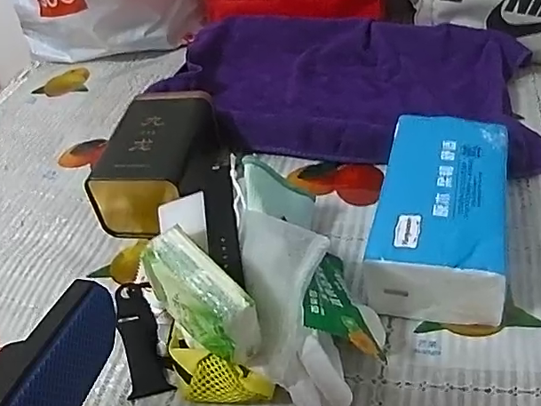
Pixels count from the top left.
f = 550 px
Straight-line distance, the purple towel at <309, 88> to the blue tissue pack at <433, 260>: 30.2 centimetres.
From the camera's viewpoint, the closer of the blue tissue pack and the purple towel is the blue tissue pack.
Edge to edge, the blue tissue pack spans 8.3 centimetres.
